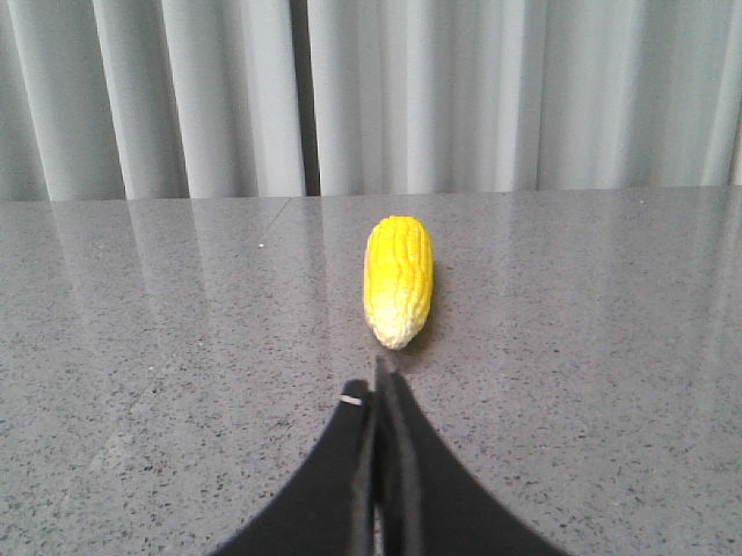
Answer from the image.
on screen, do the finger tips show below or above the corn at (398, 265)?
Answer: below
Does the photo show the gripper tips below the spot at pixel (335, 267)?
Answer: yes
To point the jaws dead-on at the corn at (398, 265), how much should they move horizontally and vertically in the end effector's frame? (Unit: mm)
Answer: 15 mm to the right, then 60 mm down
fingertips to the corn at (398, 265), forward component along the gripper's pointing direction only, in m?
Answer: 0.249 m
